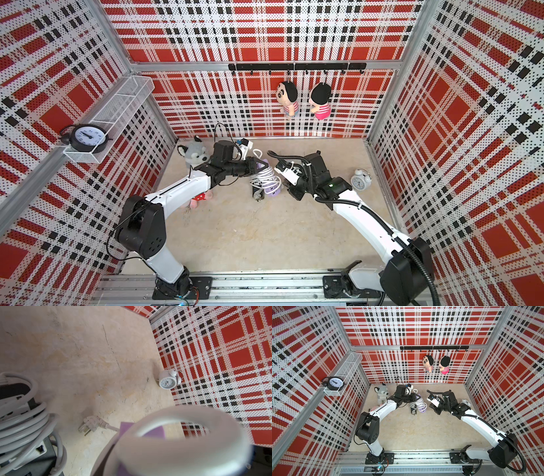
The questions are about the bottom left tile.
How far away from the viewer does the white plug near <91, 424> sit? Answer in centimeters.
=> approximately 26.2 centimeters
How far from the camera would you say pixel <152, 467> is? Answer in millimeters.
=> approximately 66 millimeters
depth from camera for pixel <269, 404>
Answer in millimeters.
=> approximately 476 millimeters
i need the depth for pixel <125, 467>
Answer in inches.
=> approximately 2.8 inches
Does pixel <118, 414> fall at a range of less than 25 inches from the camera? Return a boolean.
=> true
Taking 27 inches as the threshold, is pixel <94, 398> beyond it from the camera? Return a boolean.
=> false
